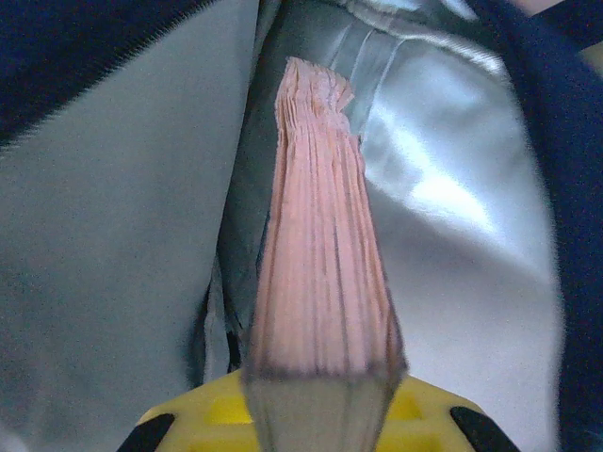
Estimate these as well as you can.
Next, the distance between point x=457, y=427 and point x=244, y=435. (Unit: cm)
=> 3.4 centimeters
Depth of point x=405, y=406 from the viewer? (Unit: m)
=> 0.069 meters
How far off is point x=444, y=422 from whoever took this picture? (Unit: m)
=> 0.059 meters
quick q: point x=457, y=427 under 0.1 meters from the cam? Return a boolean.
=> true
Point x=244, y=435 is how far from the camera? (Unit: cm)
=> 5.9 centimeters
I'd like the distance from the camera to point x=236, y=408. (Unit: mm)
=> 71 millimeters
